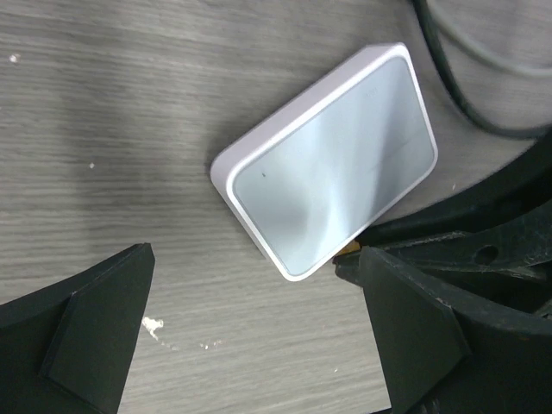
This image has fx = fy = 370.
What's nearer the camera in this picture, the surface at 191,397 or the surface at 167,18? The surface at 167,18, I think.
What's nearer the camera in this picture, the surface at 18,244 or the surface at 222,318? The surface at 18,244, I think.
What's nearer the camera in this picture, the surface at 473,147 or the surface at 142,361? The surface at 142,361, I think.
